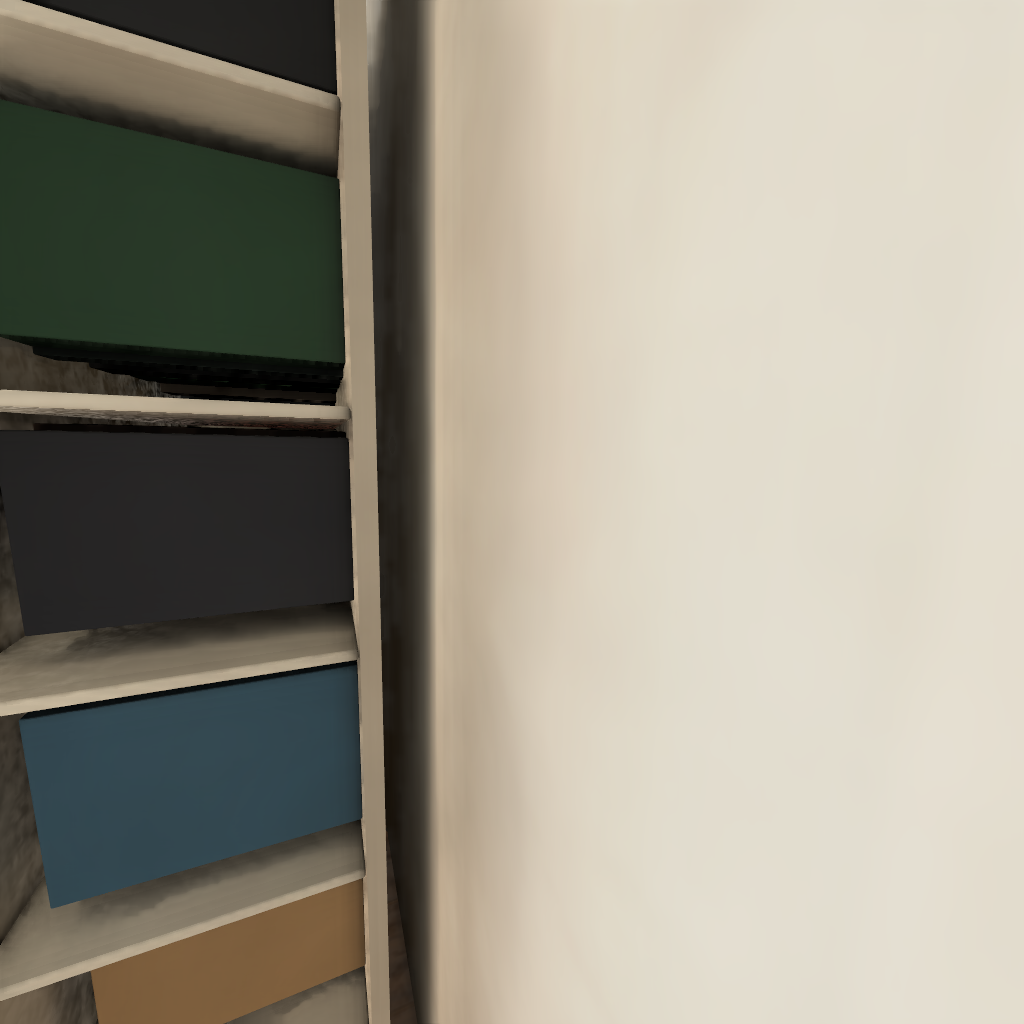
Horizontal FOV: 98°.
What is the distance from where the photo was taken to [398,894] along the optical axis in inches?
50.25

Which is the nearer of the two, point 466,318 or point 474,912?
point 466,318

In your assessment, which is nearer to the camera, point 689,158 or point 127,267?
point 689,158

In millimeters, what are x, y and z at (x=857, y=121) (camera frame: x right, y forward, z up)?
(99, 127, 112)

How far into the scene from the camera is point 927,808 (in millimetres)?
118

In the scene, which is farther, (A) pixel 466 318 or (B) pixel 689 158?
(A) pixel 466 318

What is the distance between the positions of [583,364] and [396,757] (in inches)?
49.07

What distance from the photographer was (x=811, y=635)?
0.476 ft

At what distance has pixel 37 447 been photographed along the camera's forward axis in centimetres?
55.6

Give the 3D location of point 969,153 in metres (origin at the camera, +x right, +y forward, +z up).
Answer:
(0.109, 0.106, 0.086)

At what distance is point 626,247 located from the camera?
0.735 ft

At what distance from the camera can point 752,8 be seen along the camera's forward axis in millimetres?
156

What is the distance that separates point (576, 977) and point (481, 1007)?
356 mm

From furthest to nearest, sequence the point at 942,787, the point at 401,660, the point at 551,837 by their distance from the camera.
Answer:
the point at 401,660 → the point at 551,837 → the point at 942,787

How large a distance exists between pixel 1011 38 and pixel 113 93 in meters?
0.84

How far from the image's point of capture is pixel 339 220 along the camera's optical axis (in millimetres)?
659

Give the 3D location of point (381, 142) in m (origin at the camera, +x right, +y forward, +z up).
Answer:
(-0.297, 1.003, 0.840)

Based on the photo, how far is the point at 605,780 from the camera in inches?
10.26

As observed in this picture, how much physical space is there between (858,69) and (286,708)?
0.84 m

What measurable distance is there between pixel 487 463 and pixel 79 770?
706 mm

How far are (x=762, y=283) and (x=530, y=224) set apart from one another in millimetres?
224

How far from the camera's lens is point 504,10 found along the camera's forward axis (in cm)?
35.1

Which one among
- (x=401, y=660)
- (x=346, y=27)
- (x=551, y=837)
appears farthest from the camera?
(x=401, y=660)
